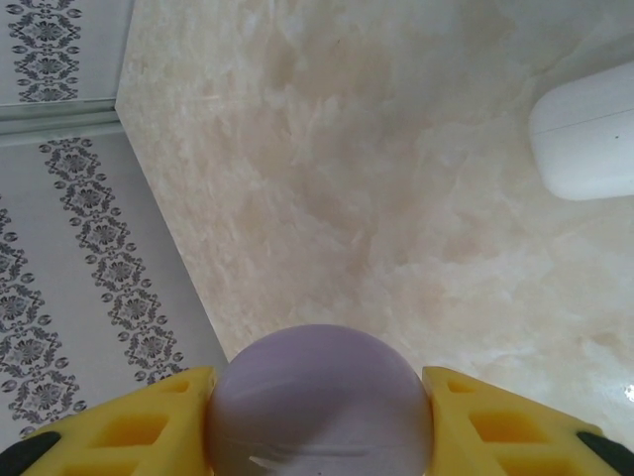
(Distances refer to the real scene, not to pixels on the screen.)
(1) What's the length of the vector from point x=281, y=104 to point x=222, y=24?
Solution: 3.6 inches
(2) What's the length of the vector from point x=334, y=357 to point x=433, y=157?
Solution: 6.2 inches
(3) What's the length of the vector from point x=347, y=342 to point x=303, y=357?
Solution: 0.4 inches
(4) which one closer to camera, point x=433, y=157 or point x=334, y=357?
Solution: point x=334, y=357
